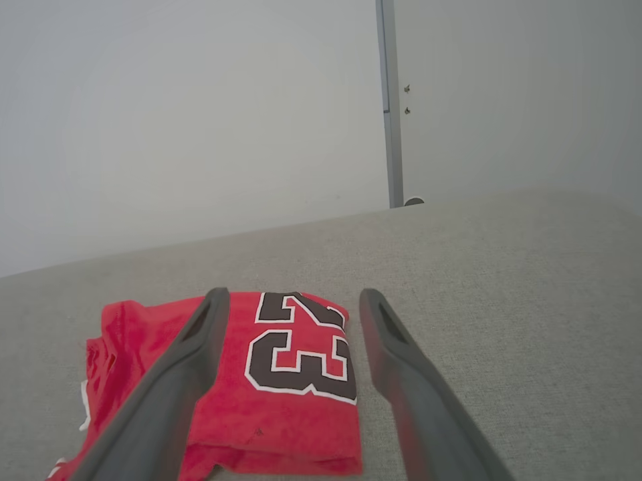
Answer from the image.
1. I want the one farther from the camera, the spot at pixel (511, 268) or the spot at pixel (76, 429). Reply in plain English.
The spot at pixel (511, 268) is farther.
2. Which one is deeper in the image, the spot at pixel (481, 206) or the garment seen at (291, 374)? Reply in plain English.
The spot at pixel (481, 206) is more distant.
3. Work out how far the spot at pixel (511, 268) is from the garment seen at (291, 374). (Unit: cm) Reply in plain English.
I get 23.4 centimeters.
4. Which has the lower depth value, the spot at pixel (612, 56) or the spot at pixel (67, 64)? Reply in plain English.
The spot at pixel (67, 64) sits closer.
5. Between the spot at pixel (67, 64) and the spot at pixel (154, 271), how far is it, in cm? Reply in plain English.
About 42.8 centimeters.
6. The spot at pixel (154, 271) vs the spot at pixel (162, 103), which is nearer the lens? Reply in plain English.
Should be the spot at pixel (154, 271).
